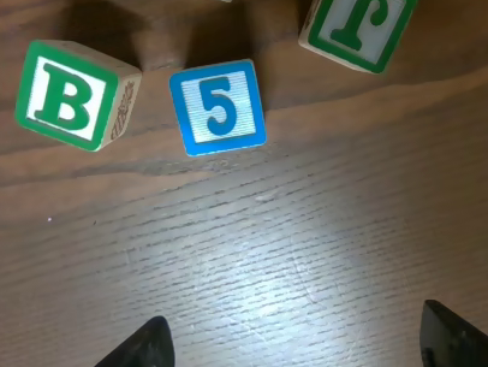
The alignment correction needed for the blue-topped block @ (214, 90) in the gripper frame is 0.02 m left and 0.05 m up.
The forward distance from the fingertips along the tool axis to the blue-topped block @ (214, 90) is 0.07 m.
